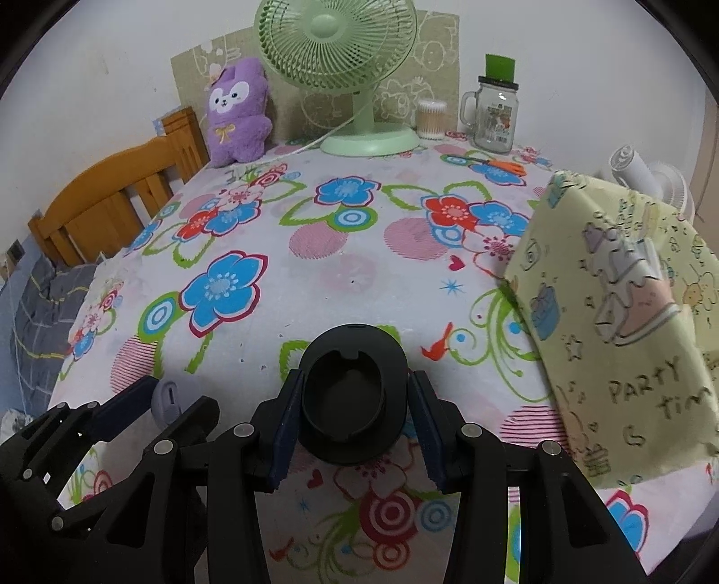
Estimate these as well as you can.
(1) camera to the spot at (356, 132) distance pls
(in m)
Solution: approx. 0.400 metres
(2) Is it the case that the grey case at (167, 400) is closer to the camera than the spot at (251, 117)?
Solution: yep
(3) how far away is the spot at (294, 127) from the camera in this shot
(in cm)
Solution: approx. 48.0 centimetres
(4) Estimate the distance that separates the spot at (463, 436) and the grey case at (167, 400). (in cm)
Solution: approx. 14.7 centimetres
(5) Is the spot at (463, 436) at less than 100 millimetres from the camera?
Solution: yep
